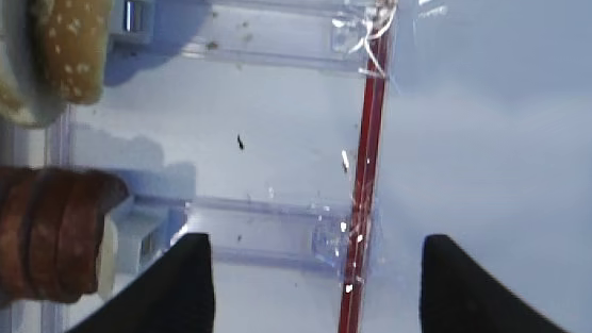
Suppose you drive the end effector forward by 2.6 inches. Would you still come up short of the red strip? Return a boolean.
true
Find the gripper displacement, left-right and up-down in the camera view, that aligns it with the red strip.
right 0.7 inches, then down 5.3 inches
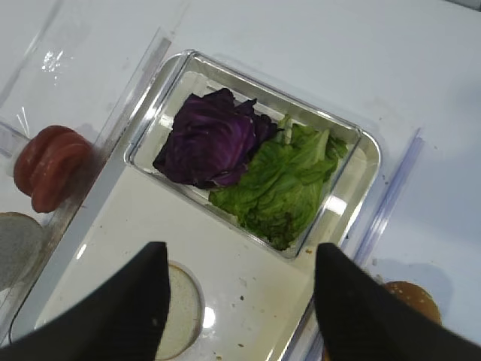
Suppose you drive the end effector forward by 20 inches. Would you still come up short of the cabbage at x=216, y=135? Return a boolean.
false
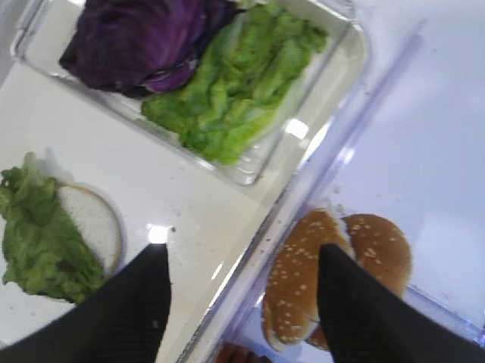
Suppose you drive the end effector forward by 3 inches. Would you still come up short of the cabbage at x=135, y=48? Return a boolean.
true
